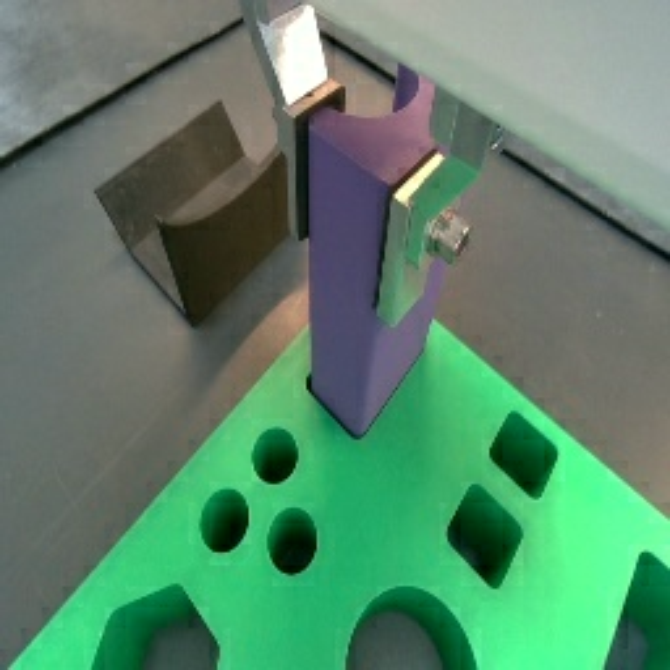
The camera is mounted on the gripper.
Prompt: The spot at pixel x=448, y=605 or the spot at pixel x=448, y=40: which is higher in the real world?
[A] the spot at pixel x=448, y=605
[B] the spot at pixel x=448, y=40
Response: B

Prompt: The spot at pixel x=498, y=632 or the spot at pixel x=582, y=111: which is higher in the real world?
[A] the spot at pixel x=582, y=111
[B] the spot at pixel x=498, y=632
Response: A

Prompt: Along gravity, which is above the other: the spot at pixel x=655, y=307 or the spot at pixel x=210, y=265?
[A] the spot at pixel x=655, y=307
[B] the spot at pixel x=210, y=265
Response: B

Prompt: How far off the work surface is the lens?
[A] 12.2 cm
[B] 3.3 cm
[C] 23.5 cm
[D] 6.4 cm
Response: C

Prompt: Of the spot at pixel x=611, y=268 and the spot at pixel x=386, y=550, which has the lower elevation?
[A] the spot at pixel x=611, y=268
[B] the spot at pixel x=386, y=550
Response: A

